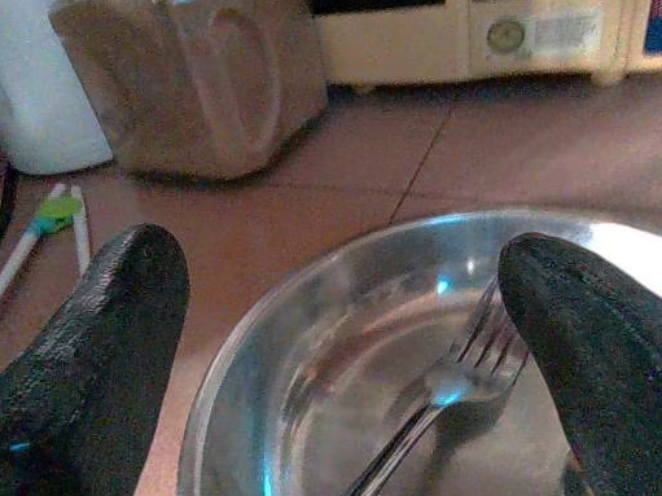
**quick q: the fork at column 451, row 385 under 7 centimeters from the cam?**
nope

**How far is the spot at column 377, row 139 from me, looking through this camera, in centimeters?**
Around 31 centimeters.

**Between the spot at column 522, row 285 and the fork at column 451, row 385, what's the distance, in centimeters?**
~7 centimeters

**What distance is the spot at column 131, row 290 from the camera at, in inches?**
Roughly 3 inches from the viewpoint.

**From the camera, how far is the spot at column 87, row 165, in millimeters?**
Depth: 346 millimeters.

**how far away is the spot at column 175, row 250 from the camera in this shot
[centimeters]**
10 centimeters.

